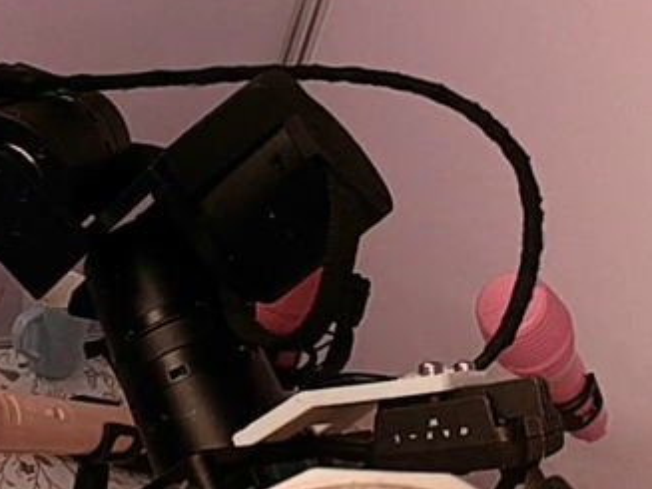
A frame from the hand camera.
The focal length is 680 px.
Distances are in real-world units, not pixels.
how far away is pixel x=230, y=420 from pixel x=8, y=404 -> About 16.5 centimeters.
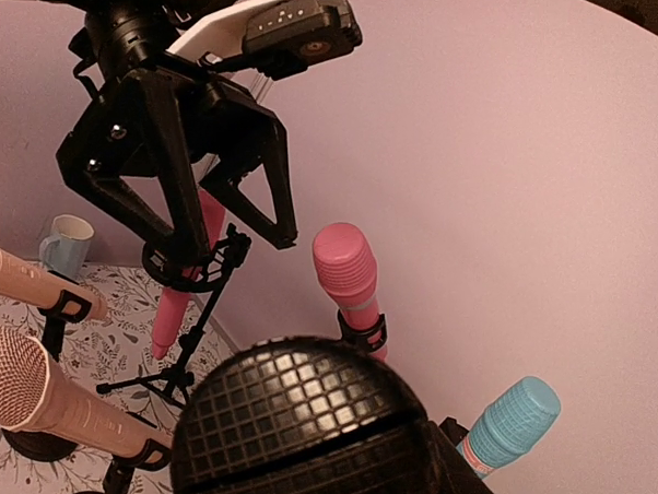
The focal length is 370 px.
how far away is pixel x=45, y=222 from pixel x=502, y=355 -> About 88.5 centimeters.
